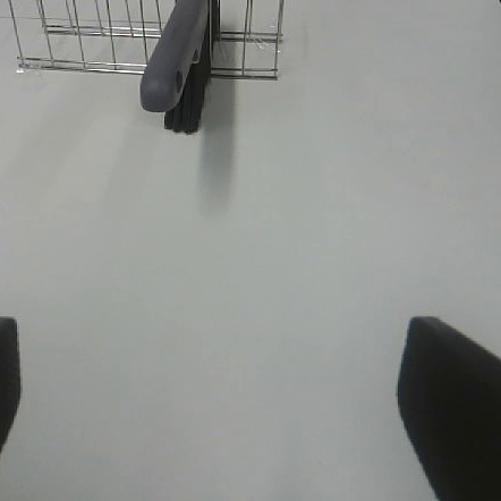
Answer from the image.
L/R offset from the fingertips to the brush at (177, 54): 0.02 m to the left
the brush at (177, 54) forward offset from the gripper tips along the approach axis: 0.35 m
